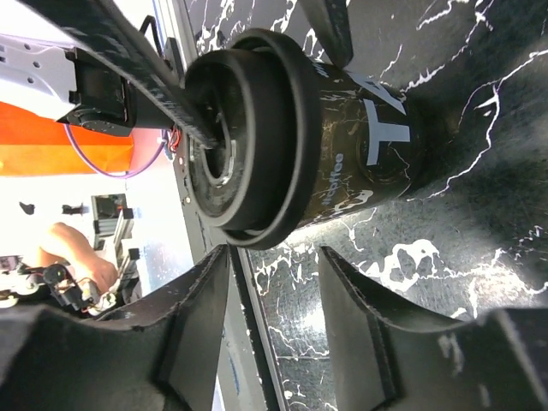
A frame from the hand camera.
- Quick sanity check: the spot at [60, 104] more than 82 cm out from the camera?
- Nope
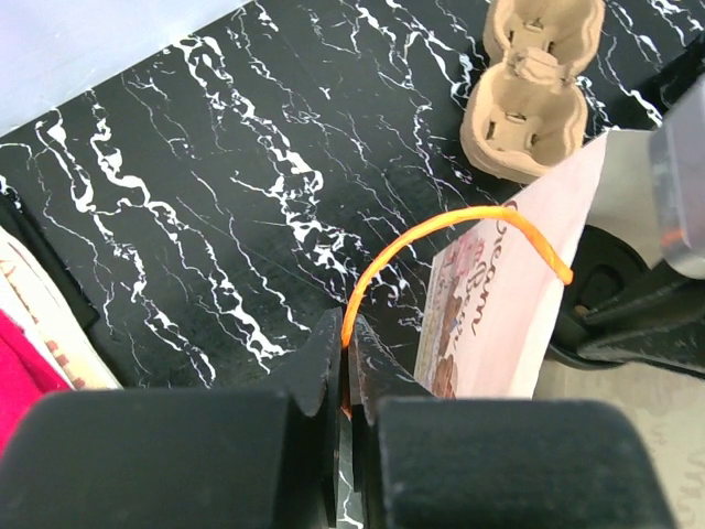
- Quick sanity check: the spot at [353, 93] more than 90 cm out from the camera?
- Nope
